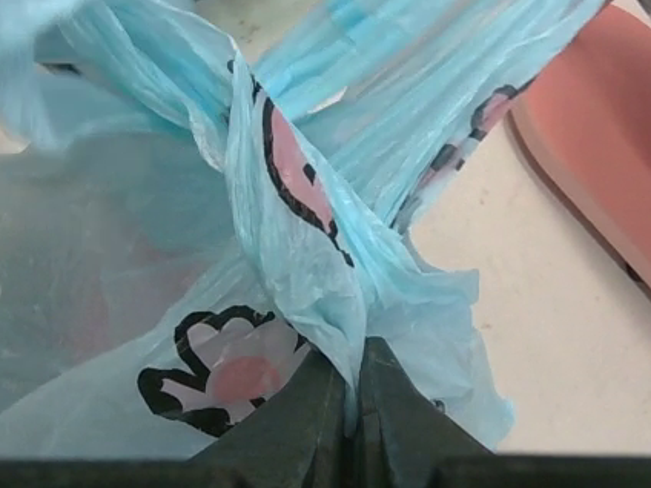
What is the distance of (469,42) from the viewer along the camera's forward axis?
0.472ft

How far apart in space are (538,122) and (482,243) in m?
0.094

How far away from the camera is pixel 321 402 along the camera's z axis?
0.325 feet

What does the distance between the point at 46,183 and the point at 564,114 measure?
1.158 feet

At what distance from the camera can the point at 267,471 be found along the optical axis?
2.90 inches

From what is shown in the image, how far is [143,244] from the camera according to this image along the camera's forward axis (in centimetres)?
20.4

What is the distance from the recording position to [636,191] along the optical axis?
0.457 meters

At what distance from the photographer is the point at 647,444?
16.69 inches

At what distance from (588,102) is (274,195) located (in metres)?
0.408

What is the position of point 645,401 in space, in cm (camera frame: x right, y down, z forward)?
(21.7, 10.7, 43.5)

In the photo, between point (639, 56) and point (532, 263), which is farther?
point (639, 56)

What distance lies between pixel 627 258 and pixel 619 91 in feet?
0.419

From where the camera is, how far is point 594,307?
1.463 ft

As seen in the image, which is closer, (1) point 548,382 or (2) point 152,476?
(2) point 152,476

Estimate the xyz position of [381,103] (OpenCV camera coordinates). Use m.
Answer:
(0.012, -0.030, 0.144)

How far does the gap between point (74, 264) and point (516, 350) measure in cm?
28.5

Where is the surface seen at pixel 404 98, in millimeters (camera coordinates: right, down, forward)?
(17, -31, 144)

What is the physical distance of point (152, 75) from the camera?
0.148 m

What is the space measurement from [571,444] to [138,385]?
34.0 cm

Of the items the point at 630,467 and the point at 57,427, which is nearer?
the point at 630,467

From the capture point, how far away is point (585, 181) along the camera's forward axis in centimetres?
44.5

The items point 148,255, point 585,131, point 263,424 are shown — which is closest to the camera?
point 263,424

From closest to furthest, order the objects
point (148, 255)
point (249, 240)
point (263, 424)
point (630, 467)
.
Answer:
point (630, 467), point (263, 424), point (249, 240), point (148, 255)
